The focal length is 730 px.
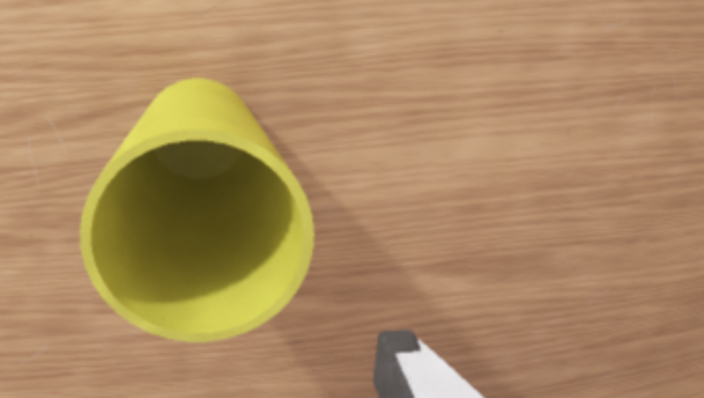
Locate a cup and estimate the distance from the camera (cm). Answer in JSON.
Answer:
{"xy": [196, 219], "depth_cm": 27.3}

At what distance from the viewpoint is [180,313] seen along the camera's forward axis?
21.7 cm

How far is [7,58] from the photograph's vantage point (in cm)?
27.4

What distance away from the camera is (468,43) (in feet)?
1.024

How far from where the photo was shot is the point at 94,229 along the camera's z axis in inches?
7.78
